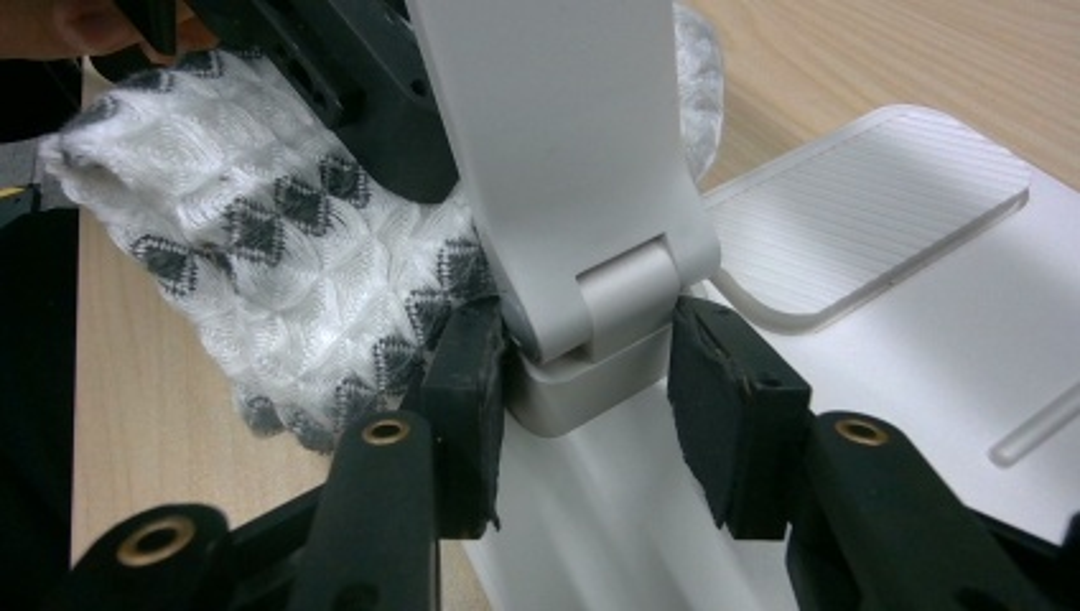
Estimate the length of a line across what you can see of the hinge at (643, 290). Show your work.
Real size ~ 1.6 cm
Edges: (589, 317), (676, 274)
Size in pixels = sqrt((676 - 589)**2 + (317 - 274)**2) = 97 px
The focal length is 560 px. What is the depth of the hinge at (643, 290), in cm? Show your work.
Distance = focal length * real size / size in pixels = 560 * 1.6 / 97 = 9.2 cm
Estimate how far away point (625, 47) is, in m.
0.081
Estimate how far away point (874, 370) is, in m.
0.111
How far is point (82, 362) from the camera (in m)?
0.142
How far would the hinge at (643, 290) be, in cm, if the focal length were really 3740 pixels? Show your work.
Distance = focal length * real size / size in pixels = 3740 * 1.6 / 97 = 61.7 cm
